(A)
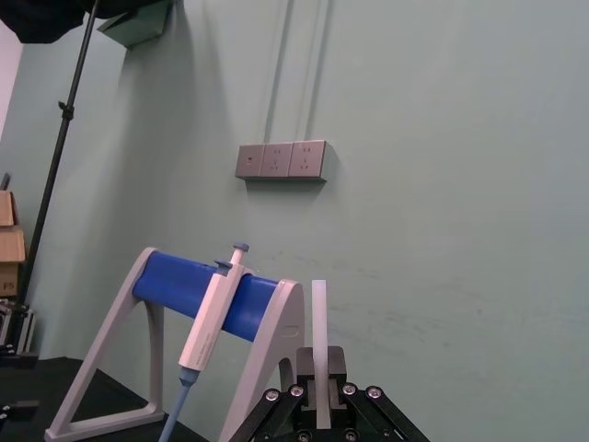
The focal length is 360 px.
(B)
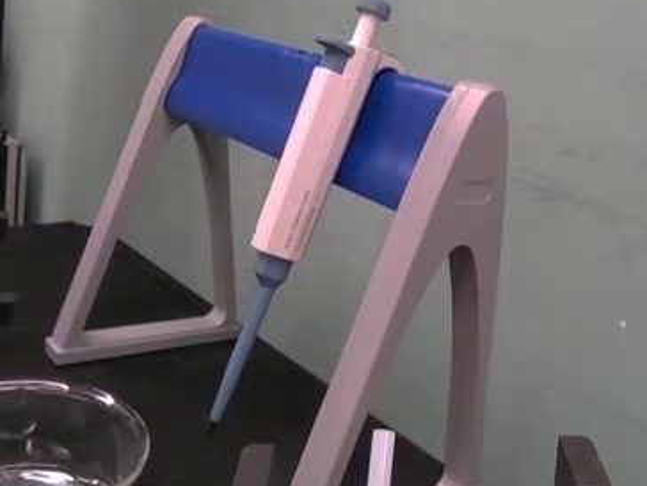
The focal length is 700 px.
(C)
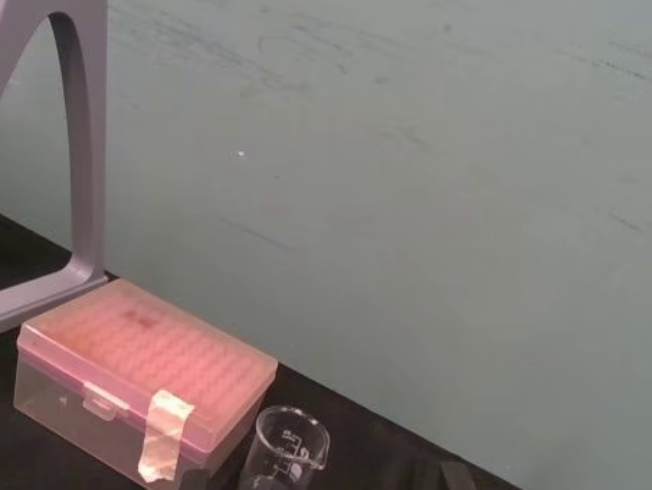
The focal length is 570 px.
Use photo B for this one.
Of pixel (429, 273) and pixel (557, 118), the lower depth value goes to pixel (429, 273).
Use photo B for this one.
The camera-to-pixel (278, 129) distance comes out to 42.9 centimetres.
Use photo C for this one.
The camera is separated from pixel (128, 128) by 72.0 centimetres.
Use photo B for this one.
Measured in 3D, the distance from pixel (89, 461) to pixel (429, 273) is 17.0 centimetres.
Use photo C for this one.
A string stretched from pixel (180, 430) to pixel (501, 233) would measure 44.3 centimetres.
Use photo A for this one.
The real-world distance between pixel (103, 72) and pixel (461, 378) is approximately 171.7 centimetres.
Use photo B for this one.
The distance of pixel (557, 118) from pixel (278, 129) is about 38.6 centimetres.
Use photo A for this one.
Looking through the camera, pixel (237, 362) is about 87.7 centimetres away.
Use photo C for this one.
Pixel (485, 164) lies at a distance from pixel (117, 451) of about 46.2 centimetres.
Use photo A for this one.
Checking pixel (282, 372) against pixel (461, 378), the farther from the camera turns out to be pixel (461, 378).
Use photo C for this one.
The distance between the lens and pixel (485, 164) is 59.9 centimetres.
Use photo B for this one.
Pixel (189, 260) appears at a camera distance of 122.5 centimetres.
